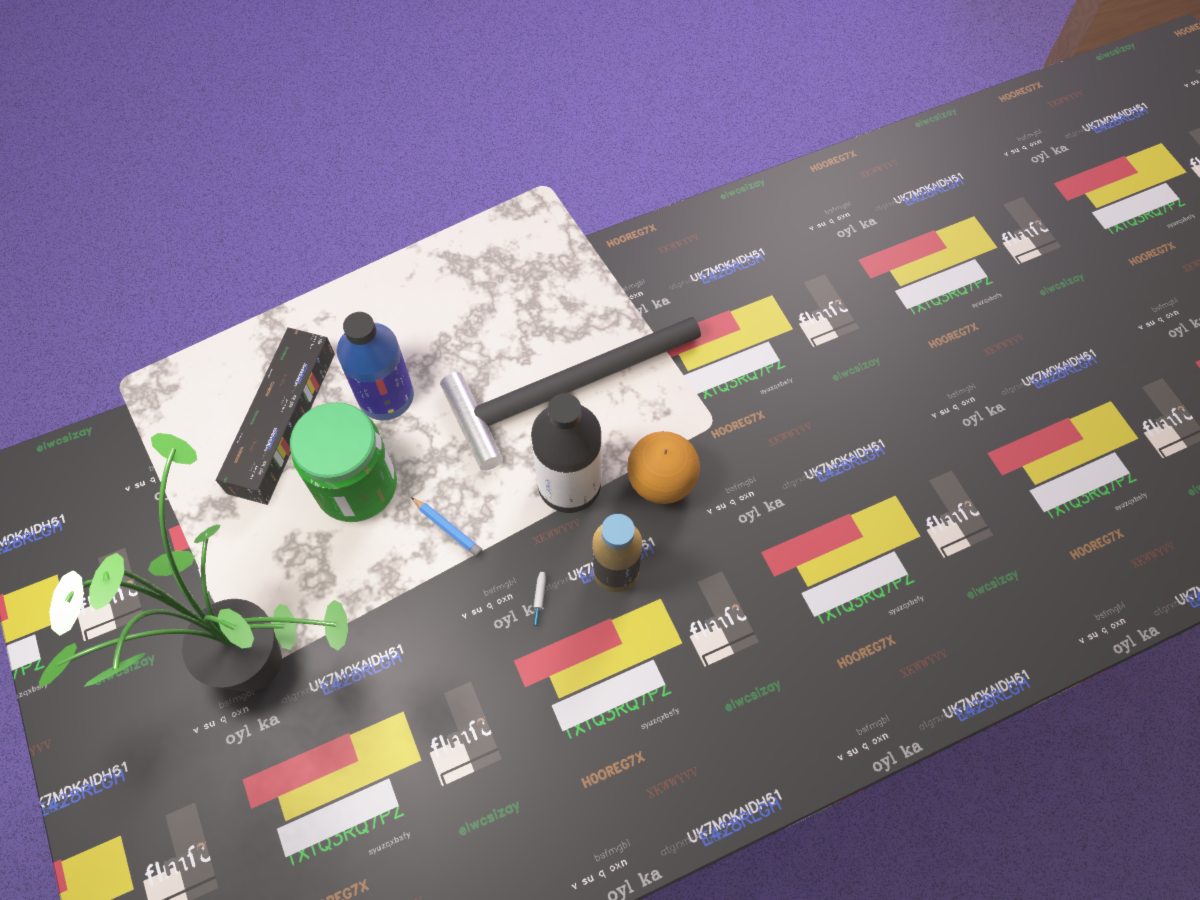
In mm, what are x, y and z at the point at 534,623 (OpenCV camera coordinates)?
(-64, 170, 1036)

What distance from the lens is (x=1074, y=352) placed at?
1174mm

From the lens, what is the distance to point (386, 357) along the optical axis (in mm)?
1046

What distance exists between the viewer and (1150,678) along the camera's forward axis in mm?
1643

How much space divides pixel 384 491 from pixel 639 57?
4.742 feet

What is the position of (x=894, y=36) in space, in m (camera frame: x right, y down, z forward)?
(0.618, -0.868, 2.215)

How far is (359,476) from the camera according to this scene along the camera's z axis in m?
1.00

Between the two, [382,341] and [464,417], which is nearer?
[382,341]

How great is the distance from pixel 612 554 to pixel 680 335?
11.68 inches

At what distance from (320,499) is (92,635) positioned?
0.26m

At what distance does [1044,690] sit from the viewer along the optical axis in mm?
1015

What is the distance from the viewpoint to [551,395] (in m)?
1.13

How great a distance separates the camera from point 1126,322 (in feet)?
3.91

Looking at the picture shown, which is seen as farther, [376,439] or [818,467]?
[818,467]

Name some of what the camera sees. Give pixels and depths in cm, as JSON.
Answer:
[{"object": "bottle", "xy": [616, 553], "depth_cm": 97.2}]

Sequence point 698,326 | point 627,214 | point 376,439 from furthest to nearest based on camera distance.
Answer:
point 627,214
point 698,326
point 376,439

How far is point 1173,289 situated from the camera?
121.0 cm

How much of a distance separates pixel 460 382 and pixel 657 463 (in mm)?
239
